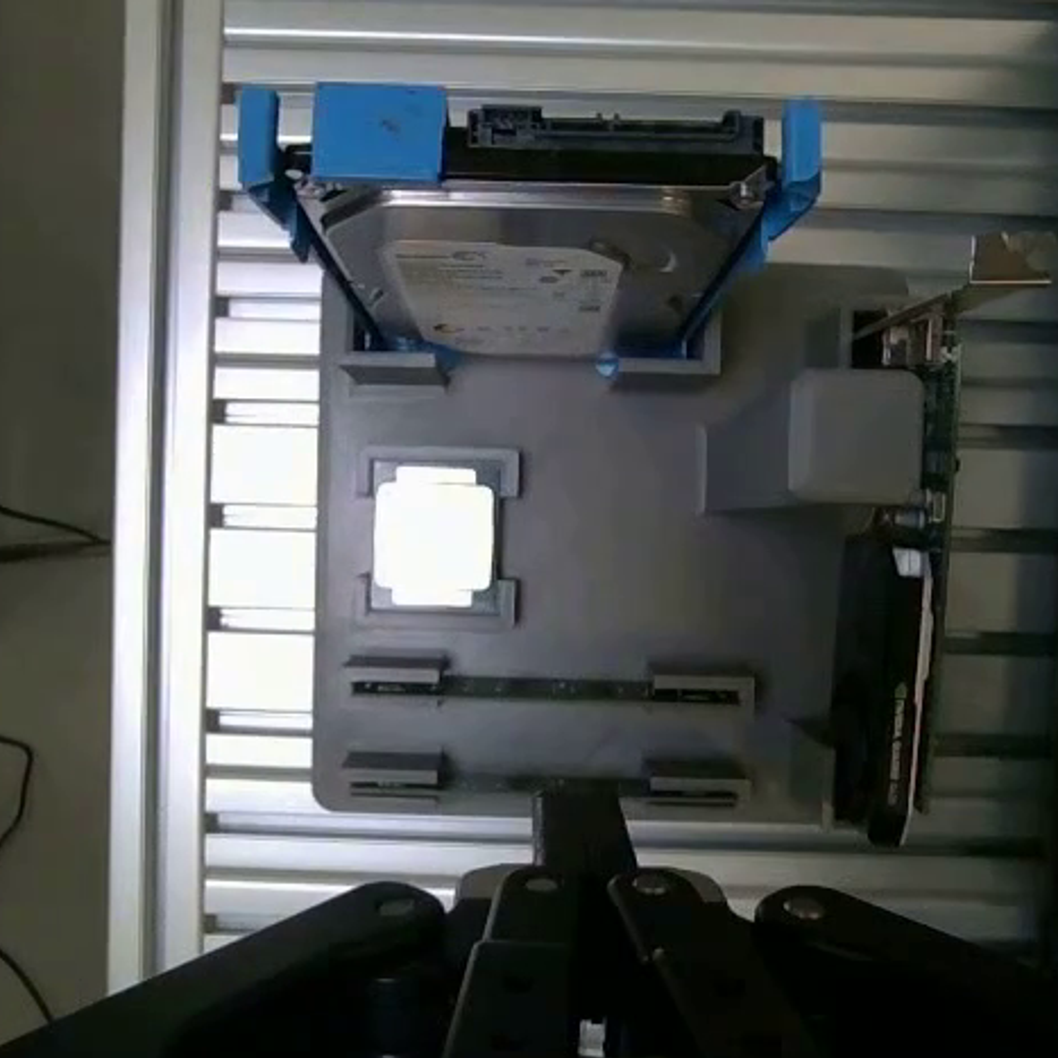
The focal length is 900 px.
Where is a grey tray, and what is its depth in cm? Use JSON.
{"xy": [601, 569], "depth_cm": 33.0}
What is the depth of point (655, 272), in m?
0.225
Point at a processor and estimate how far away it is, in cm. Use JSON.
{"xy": [438, 542], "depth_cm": 31.8}
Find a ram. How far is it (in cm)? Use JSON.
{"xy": [490, 785], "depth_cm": 33.4}
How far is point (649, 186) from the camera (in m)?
0.180
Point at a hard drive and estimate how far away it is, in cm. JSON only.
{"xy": [510, 272], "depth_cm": 22.8}
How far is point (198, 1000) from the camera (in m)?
0.083
